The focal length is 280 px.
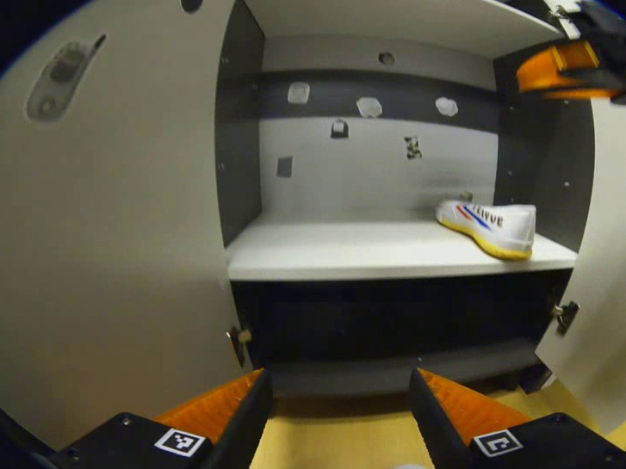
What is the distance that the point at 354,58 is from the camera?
402 mm

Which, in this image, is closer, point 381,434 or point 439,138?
point 381,434

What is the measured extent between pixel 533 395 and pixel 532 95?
614 millimetres

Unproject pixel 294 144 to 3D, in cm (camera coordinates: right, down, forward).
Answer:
(-3.6, -18.2, 46.4)

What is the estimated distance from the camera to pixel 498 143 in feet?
1.394

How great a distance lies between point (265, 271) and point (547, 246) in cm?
37.2

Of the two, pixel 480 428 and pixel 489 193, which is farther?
pixel 489 193

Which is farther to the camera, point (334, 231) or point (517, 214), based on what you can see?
point (334, 231)

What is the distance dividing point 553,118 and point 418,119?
0.242 m

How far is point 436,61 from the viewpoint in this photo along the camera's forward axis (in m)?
0.384

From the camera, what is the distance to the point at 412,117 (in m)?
0.429

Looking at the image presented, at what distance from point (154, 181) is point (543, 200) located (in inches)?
19.20

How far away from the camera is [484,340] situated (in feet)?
1.161

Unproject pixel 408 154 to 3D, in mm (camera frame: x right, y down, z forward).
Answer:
(166, -166, 452)

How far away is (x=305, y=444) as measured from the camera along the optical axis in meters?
0.298

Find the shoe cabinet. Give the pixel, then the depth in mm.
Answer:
(393, 254), 284 mm

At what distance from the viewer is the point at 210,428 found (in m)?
0.077

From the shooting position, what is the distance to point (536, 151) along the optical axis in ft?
1.057
